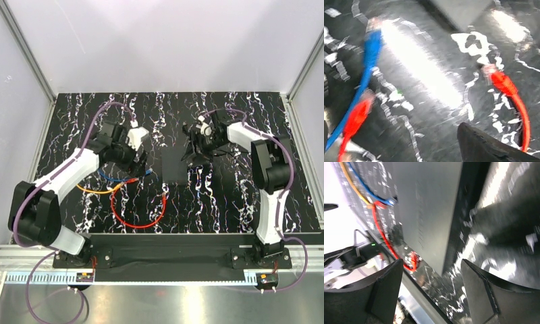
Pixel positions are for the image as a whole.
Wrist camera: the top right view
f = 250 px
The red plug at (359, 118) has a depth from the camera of 227 millimeters.
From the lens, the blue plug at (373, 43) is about 223 millimeters away.
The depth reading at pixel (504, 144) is 114 millimeters.
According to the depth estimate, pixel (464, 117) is 273 millimeters from the camera.
